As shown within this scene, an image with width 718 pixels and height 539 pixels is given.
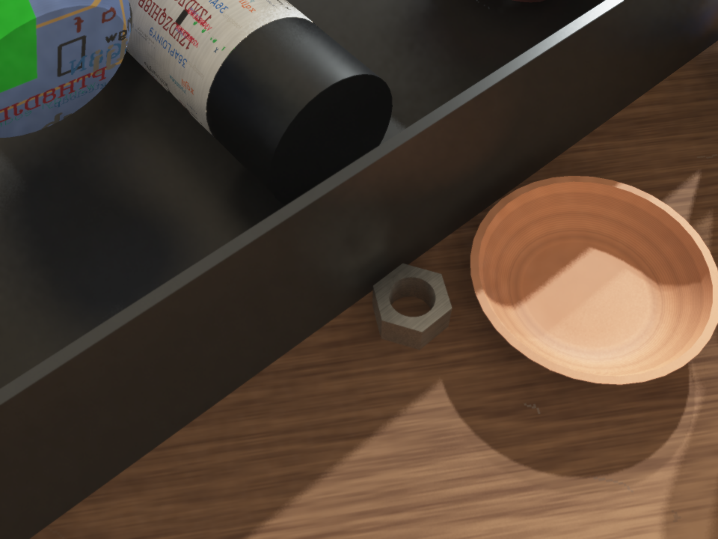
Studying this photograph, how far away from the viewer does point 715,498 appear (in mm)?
269

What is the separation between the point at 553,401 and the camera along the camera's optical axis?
0.945 ft

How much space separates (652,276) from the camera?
312 mm

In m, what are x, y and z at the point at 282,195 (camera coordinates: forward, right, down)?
(0.310, -0.029, -0.028)

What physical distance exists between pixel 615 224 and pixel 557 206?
0.024 meters

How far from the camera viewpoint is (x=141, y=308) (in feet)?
0.724

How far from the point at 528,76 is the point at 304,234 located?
99mm

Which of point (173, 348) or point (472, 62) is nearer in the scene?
point (173, 348)

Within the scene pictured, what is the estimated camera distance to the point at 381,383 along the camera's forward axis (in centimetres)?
29.1

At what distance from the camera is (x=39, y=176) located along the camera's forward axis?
0.339m

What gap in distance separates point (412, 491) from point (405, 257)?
0.089 metres

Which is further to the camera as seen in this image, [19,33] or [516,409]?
[516,409]

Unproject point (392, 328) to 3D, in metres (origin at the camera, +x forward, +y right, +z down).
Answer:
(0.292, 0.012, 0.021)

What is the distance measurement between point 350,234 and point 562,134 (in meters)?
0.119

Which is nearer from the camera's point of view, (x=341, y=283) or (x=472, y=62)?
(x=341, y=283)

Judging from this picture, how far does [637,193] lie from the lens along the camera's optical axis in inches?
12.45

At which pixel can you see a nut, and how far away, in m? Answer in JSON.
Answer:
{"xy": [418, 288], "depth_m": 0.305}

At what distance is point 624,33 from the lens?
31.2 centimetres
